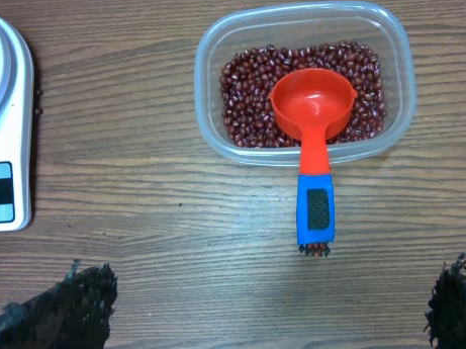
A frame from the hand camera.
> how far ahead along the gripper direction is the orange scoop at (312, 95)
Report lengths in mm.
Approx. 212 millimetres.
> how far ahead along the gripper direction is the blue handle at (314, 210)
Report lengths in mm.
Approx. 99 millimetres.
> how far ahead along the gripper direction is the bowl at (292, 25)
Report lengths in mm.
Approx. 206 millimetres.
> To get the tool pointing straight at the bowl at (292, 25), which way do I go and by how much, in mm?
Right: 11 millimetres and up: 64 millimetres.
> How far do I shift left or right to line up with the orange scoop at (312, 95), in mm?
Right: 29 millimetres.
